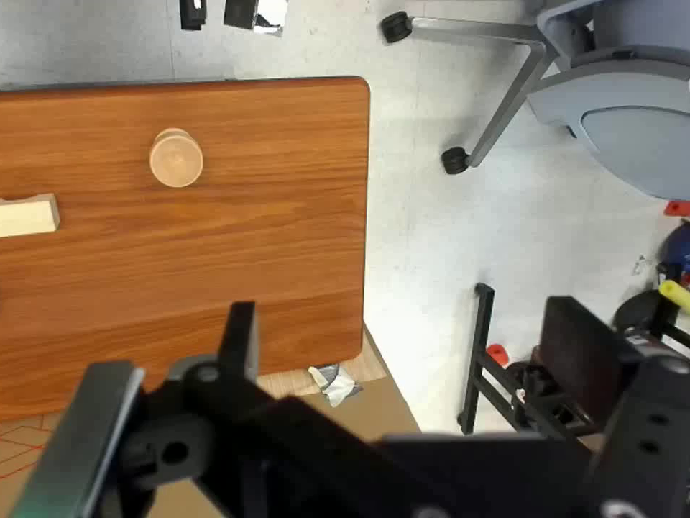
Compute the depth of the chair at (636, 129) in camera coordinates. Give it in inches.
35.8
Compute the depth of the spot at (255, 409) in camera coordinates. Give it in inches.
4.0
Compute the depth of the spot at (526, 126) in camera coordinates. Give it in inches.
57.4
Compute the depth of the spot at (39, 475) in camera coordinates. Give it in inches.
3.4
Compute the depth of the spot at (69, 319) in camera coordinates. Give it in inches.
20.9
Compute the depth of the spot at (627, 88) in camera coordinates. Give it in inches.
33.1
